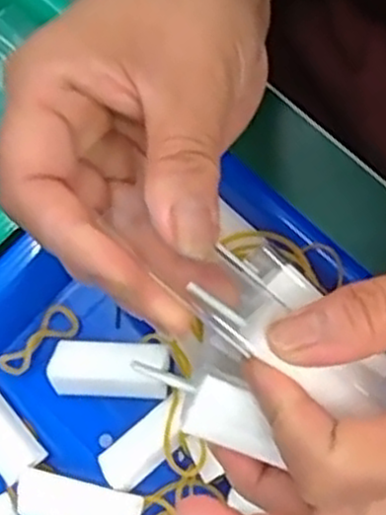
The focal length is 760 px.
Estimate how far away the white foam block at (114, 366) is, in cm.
29.7
